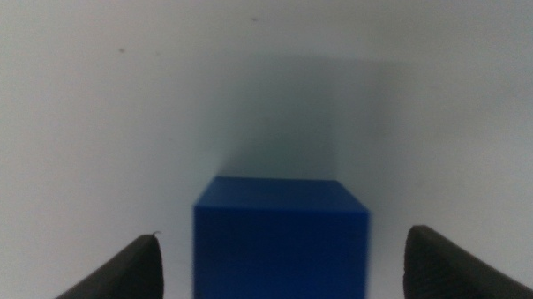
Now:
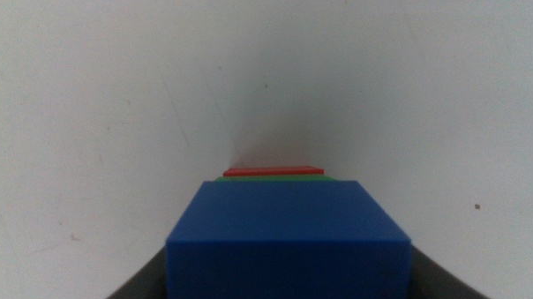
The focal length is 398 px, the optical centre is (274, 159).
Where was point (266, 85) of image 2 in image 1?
out of view
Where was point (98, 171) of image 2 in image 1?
out of view
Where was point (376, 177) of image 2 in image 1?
out of view
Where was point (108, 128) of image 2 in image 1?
out of view
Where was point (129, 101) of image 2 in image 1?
out of view
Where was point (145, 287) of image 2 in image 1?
on the gripper
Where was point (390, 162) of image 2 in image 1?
out of view
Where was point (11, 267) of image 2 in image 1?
out of view
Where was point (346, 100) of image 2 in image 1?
out of view
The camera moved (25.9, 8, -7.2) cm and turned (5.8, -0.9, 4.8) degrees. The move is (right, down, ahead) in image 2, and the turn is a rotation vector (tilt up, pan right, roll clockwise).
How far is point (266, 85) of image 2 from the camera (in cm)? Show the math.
Same point in image 1: out of view, so can't triangulate
Estimated depth ≈ 24.0 cm
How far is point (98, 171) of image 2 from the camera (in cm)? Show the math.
Same point in image 1: out of view, so can't triangulate
Estimated depth ≈ 24.2 cm
